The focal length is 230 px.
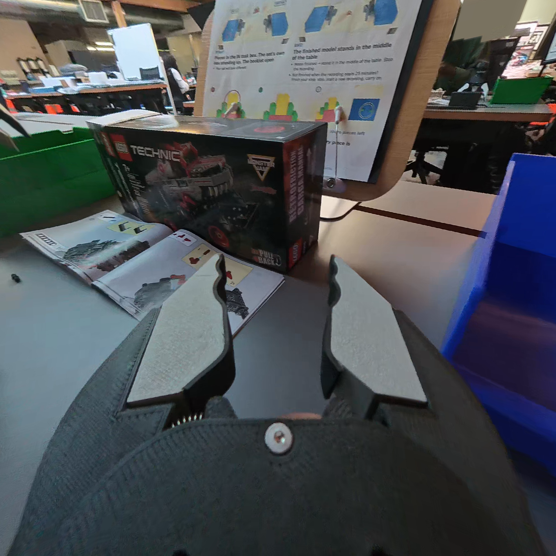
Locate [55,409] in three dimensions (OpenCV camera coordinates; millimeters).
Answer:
(-166, 98, 174)

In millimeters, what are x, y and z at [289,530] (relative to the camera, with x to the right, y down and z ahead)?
(2, 42, 38)

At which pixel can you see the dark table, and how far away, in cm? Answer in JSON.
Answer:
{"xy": [60, 346], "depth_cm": 21.6}

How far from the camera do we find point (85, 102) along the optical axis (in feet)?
9.450

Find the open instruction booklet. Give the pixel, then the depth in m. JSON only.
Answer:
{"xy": [126, 261], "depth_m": 0.294}

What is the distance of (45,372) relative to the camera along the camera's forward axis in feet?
0.646

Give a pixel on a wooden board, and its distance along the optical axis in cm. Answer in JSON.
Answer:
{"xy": [418, 98], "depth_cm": 25.9}

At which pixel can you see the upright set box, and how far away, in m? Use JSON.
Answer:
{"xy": [210, 183], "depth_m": 0.253}

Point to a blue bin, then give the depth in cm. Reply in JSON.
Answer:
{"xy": [517, 270], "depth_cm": 26.6}

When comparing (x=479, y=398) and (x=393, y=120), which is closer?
(x=479, y=398)

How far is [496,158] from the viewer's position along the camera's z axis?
1263mm

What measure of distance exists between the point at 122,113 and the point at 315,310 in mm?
391

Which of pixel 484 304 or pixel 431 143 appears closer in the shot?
pixel 484 304

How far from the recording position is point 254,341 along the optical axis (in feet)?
0.695

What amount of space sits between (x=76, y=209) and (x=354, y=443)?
0.582 m

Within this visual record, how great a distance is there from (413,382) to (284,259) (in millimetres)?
208

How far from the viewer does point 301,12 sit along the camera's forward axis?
29.4 centimetres

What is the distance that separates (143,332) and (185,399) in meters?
0.032

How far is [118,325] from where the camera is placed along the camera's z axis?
0.760 feet

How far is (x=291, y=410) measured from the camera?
167mm

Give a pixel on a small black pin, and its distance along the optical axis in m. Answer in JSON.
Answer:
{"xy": [15, 277], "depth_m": 0.287}

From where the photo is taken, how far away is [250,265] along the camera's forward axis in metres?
0.294
